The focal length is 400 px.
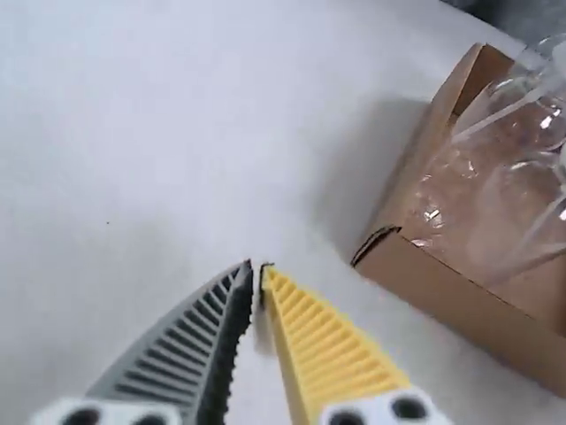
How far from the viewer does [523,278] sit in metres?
0.225

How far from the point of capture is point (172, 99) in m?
0.246

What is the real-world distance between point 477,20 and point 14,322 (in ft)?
1.272

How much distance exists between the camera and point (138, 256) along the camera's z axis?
199mm

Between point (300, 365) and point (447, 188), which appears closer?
point (300, 365)

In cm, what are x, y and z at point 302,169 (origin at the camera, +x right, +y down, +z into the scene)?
(1.1, -2.7, 23.9)

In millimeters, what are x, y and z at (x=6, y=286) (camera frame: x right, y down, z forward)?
(-127, 33, 182)

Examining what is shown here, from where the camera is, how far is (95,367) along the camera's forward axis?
0.174 m

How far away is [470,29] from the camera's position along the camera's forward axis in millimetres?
331

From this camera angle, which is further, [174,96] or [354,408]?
[174,96]

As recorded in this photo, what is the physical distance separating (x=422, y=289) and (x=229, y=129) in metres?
0.143

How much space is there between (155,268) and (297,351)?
12.0cm

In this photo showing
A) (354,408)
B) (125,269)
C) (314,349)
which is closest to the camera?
(354,408)

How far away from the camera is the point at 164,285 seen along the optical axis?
195 mm

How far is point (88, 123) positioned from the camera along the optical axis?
0.228m

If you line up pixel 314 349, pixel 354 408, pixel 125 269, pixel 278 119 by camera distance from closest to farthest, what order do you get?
1. pixel 354 408
2. pixel 314 349
3. pixel 125 269
4. pixel 278 119

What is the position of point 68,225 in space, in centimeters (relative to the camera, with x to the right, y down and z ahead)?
(-10.8, 0.5, 20.0)

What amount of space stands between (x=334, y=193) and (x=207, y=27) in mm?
151

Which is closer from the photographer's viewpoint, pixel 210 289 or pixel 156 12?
pixel 210 289

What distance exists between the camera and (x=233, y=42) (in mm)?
277

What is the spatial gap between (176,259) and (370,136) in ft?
0.476

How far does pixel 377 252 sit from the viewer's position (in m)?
0.185

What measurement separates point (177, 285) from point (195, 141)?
0.287ft
